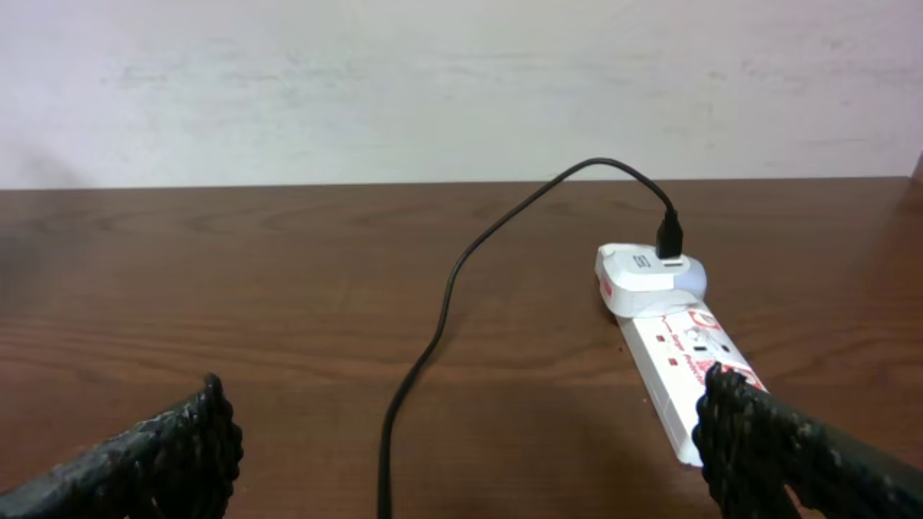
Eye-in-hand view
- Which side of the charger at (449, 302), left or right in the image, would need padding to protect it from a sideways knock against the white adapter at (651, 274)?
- Right.
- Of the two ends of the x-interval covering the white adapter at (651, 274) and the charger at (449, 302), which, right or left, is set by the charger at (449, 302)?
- Left.
